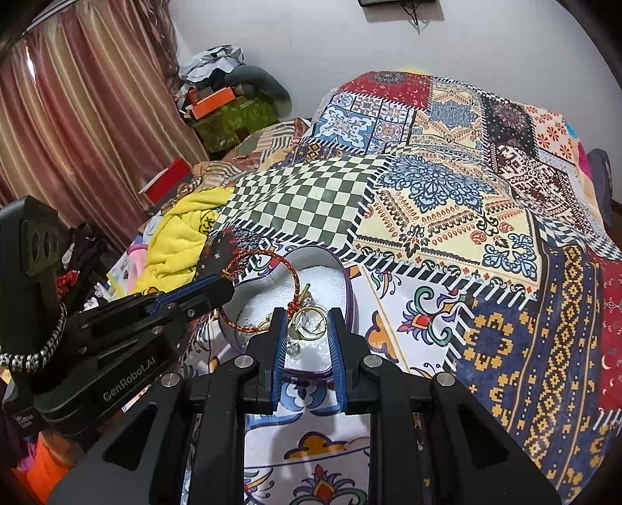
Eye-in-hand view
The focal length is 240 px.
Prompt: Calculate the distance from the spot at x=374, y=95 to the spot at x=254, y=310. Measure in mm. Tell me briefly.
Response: It's about 571 millimetres.

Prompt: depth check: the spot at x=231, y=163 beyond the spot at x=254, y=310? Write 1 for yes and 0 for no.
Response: 1

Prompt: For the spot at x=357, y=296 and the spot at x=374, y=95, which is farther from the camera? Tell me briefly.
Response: Looks like the spot at x=374, y=95.

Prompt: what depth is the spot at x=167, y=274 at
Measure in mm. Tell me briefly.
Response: The camera is 409 millimetres from the spot at x=167, y=274.

